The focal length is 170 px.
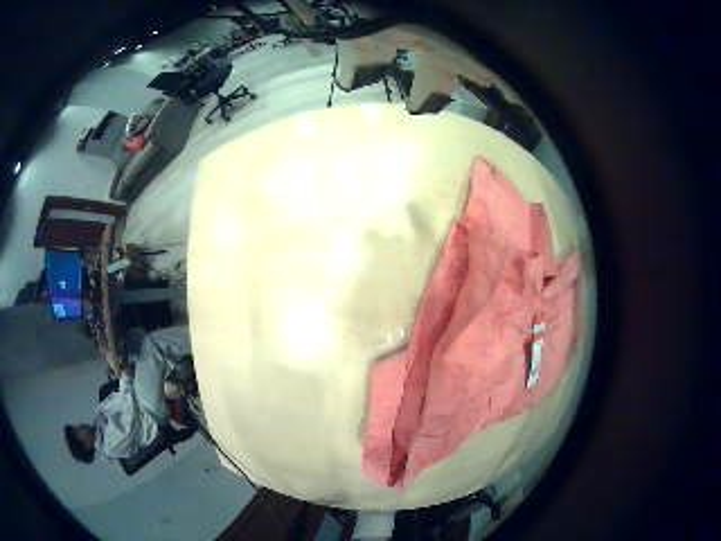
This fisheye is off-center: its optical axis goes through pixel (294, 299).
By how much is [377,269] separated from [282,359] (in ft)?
0.533

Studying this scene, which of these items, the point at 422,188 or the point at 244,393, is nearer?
the point at 422,188

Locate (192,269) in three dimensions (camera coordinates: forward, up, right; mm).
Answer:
(281, 57, -190)

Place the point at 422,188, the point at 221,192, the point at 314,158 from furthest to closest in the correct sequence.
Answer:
the point at 221,192
the point at 314,158
the point at 422,188

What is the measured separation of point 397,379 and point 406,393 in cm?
1.7

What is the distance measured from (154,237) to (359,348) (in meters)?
2.582

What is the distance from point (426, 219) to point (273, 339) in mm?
236

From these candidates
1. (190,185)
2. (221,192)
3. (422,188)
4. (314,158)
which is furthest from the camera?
(190,185)

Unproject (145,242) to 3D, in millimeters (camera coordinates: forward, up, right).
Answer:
(1795, 814, -2105)

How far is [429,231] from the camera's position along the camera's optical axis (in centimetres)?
14.3

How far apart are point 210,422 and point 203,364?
161mm

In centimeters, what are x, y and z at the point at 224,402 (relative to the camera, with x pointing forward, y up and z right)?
(27.6, -19.6, -13.4)

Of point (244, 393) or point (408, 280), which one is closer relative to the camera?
point (408, 280)

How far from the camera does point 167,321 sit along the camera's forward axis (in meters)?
1.495

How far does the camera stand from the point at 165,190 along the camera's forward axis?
1641mm

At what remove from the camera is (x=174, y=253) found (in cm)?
149.4

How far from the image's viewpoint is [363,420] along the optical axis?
7.11 inches

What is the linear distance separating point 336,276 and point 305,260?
1.67 inches

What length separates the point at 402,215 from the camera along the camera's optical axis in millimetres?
153

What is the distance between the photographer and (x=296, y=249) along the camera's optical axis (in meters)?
0.201

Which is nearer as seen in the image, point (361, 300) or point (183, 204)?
point (361, 300)

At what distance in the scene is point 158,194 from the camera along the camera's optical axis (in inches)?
67.71

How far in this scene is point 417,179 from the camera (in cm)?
14.0
